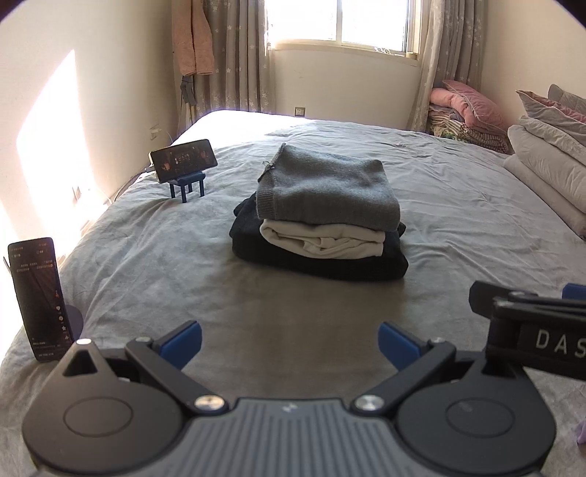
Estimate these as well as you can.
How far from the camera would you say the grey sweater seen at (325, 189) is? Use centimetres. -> 35.5 centimetres
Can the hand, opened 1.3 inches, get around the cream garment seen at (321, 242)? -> no
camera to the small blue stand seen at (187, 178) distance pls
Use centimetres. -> 56.0 centimetres
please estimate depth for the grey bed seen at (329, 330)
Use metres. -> 0.330 metres
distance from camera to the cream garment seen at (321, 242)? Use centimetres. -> 36.9 centimetres
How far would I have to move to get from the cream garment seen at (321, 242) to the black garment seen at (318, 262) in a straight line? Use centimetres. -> 3.3 centimetres
